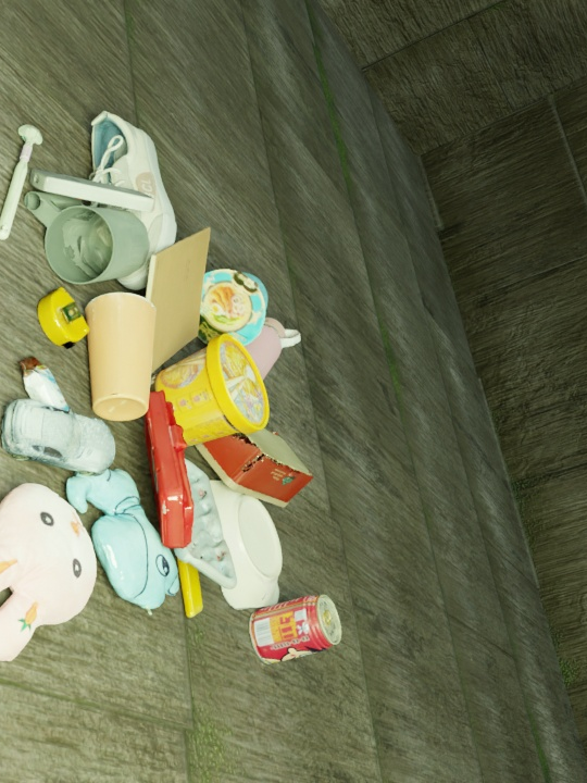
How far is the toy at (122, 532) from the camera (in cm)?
97.5
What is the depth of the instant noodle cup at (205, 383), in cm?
116.6
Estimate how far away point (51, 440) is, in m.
0.90
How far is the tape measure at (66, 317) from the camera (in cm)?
103.8
